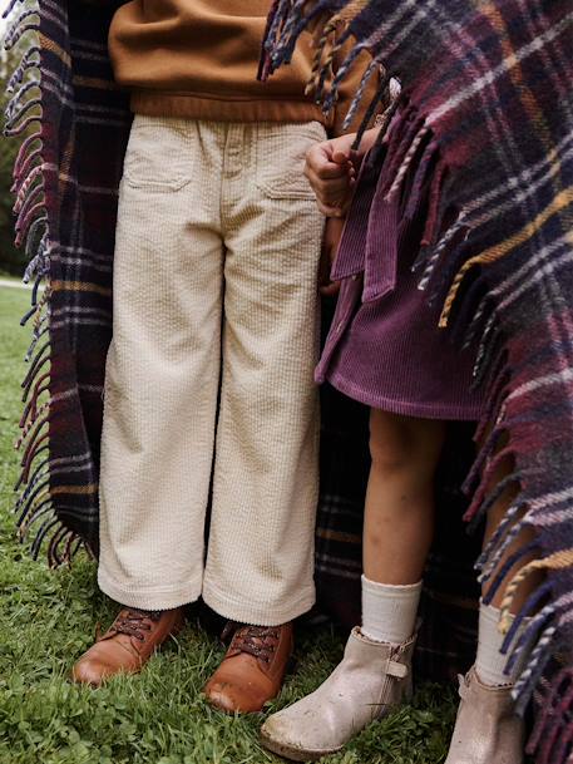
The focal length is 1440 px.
(1) Is the white ankle boot seen at (342, 700)'s width under 0.04 metres?
A) No B) Yes
Solution: A)
(2) what length is the purple corduroy skirt seen at (391, 313)
A) 0.43 metres B) 0.30 metres
Solution: B)
(3) Before I do anything, I need to know how wide the cream corduroy wide-leg trousers seen at (212, 371) is.
A) 0.27 metres B) 0.04 metres C) 0.07 metres D) 0.14 metres
Solution: A)
(4) Roughly how long would you say the white ankle boot seen at (342, 700) is?
A) 0.14 metres B) 0.33 metres C) 0.51 metres D) 0.21 metres
Solution: D)
(5) how long is the thing, the cream corduroy wide-leg trousers seen at (212, 371)
A) 4.53 metres B) 0.63 metres C) 2.34 metres D) 1.21 metres
Solution: B)
(6) Guess how far the white ribbed sock seen at (493, 649) is from the lens.
A) 0.74 metres B) 1.60 metres
Solution: B)
(7) Tell me the distance from the camera to the brown leather boot seen at (127, 644).
A) 1.28 metres B) 3.93 metres C) 1.86 metres D) 2.70 metres
Solution: C)
(8) i wonder if the brown leather boot seen at (127, 644) is wider than 0.1 metres
A) No B) Yes
Solution: A)
